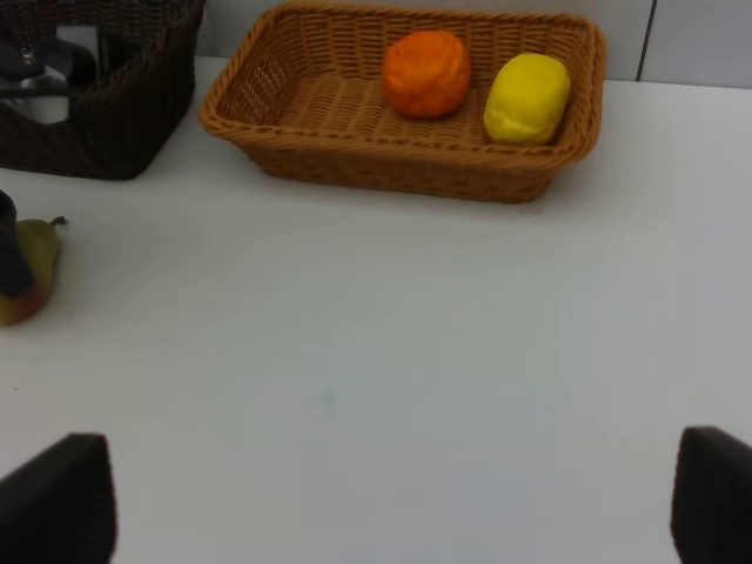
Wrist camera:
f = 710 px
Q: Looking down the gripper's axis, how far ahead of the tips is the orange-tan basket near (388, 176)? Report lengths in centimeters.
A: 43.6 cm
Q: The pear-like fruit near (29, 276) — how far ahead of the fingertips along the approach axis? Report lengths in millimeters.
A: 343 mm
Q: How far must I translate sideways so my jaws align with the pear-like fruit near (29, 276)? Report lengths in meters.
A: left 0.232 m
